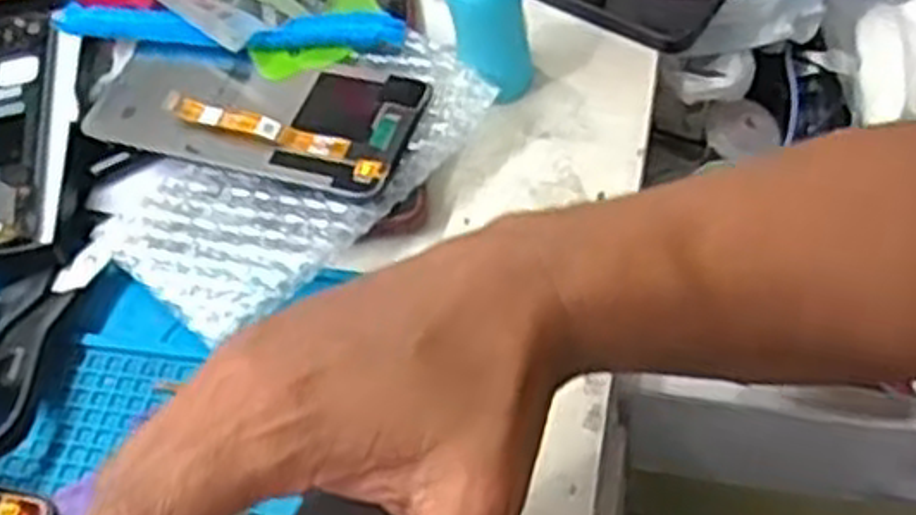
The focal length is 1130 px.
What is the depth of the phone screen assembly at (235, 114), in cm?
52.8
